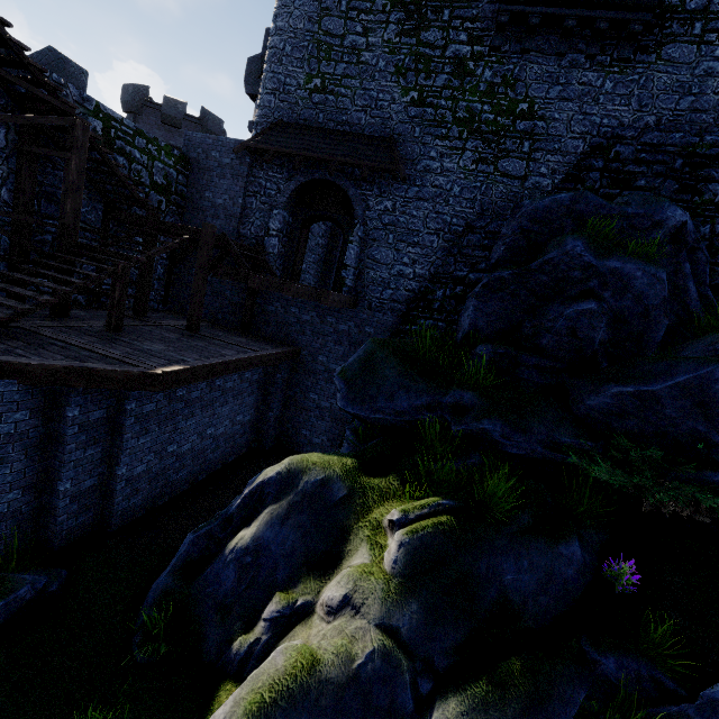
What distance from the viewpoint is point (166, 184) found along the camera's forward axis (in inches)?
523

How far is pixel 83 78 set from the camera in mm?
13148

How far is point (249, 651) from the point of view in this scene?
207 inches

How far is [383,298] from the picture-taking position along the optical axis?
507 inches

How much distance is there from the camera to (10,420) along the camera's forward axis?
602cm

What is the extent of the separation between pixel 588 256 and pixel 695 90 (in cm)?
731

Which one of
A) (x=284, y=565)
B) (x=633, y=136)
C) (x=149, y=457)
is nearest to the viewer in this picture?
(x=284, y=565)

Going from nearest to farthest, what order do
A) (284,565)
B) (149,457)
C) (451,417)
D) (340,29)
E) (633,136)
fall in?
(284,565), (451,417), (149,457), (633,136), (340,29)

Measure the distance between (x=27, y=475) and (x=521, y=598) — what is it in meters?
8.55

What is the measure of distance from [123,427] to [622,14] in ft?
54.6

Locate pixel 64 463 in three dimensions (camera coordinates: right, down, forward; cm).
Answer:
(-551, 194, 672)

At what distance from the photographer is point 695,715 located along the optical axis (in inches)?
167

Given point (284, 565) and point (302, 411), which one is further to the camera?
point (302, 411)

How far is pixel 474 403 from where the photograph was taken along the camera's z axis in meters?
7.38

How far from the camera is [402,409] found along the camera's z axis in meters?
7.68

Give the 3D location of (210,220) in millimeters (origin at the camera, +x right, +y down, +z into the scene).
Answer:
(-5842, -5445, 14109)

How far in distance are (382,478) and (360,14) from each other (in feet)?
48.7

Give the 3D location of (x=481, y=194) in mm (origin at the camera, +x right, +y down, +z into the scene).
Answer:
(3981, -5376, 11742)

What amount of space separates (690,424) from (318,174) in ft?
41.0

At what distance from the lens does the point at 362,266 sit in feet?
42.4

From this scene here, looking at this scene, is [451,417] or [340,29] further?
[340,29]

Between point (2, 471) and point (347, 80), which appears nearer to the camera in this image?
point (2, 471)

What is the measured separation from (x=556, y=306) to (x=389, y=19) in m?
11.3
